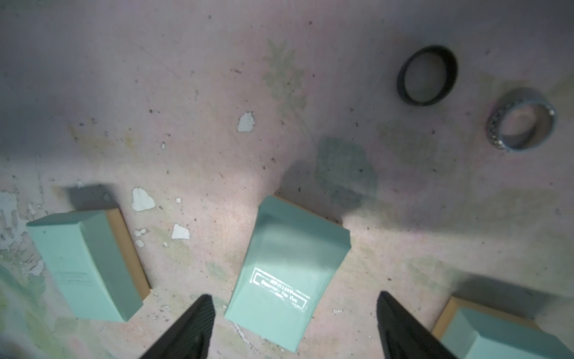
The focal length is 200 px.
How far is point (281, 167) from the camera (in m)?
0.124
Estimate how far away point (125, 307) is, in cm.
15.4
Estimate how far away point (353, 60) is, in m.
0.101
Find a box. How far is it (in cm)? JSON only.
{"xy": [82, 242], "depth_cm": 13.3}
